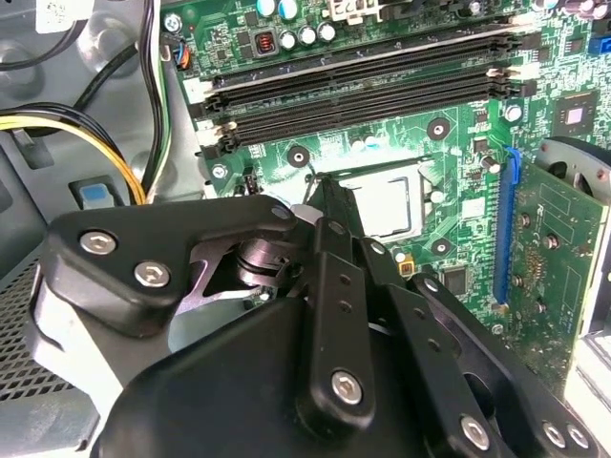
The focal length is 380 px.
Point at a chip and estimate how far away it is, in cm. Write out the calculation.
Pixel: (576, 110)
Endpoints: (555, 114), (595, 114)
Apparent size = 595 - 555 = 40 px
True size: about 2.2 cm
Depth = focal length * true size / apparent size = 380 * 2.2 / 40 = 20.9 cm
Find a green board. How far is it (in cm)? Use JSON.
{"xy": [555, 277], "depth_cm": 18.4}
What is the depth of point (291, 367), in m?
0.071
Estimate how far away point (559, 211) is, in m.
0.170
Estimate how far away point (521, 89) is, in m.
0.172
